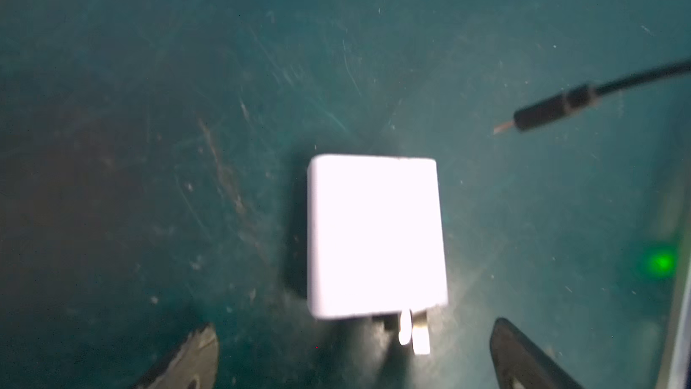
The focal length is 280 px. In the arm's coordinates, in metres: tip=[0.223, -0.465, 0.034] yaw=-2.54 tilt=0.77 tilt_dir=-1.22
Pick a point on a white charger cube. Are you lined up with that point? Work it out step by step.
White charger cube: pixel (374, 234)
Spot straight below the gripper: (353, 323)
Error right in the picture ≈ 0.005 m
Error up in the picture ≈ 0.027 m
Picture right, in the arm's axes = (cos(yaw), sin(yaw)) = (cos(-2.54), sin(-2.54)) = (-0.824, -0.566)
Picture up, in the arm's axes = (-sin(yaw), cos(yaw)) = (0.566, -0.824)
Move = error right * picture right + error up * picture up = 0.005 * (-0.824, -0.566) + 0.027 * (0.566, -0.824) = (0.011, -0.025) m
Target = tip + move = (0.223, -0.465) + (0.011, -0.025) = (0.234, -0.490) m
Distance to move = sqrt(0.011^2 + (-0.025)^2) = 0.027 m
Lined up (within 0.02 m)? 0.027 >= 0.02, so no
